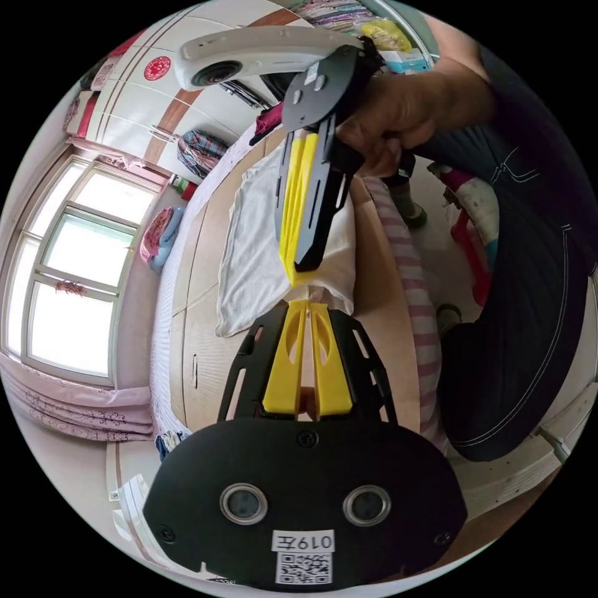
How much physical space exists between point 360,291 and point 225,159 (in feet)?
7.88

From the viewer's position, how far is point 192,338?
2.693 feet

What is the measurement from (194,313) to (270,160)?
88.4 centimetres

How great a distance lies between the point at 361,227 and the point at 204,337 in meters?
0.76

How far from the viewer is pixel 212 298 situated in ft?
2.40

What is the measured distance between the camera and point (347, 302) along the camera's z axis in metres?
0.30

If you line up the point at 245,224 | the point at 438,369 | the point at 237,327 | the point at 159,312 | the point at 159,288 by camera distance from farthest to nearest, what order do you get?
the point at 159,288
the point at 159,312
the point at 245,224
the point at 237,327
the point at 438,369

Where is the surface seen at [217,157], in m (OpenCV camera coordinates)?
(-1.525, -2.610, 2.279)

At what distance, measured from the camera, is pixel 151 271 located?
2.45 m

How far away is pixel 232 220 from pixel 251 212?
0.474 feet

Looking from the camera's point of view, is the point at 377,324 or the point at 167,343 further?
the point at 167,343

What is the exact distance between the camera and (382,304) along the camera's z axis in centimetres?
29.5

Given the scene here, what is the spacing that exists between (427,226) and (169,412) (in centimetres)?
265.0

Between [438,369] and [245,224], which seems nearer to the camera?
[438,369]

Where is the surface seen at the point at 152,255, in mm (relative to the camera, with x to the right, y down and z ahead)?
(-2303, -736, 2059)

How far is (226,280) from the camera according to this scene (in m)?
0.63

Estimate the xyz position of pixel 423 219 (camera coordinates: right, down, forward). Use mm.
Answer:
(930, -633, 1054)

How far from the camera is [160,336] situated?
162.9cm

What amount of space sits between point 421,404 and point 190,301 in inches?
45.25

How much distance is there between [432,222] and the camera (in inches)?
40.59

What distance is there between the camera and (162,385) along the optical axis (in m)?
1.33

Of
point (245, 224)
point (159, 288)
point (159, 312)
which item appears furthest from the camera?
point (159, 288)

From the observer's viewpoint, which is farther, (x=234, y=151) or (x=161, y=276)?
(x=161, y=276)
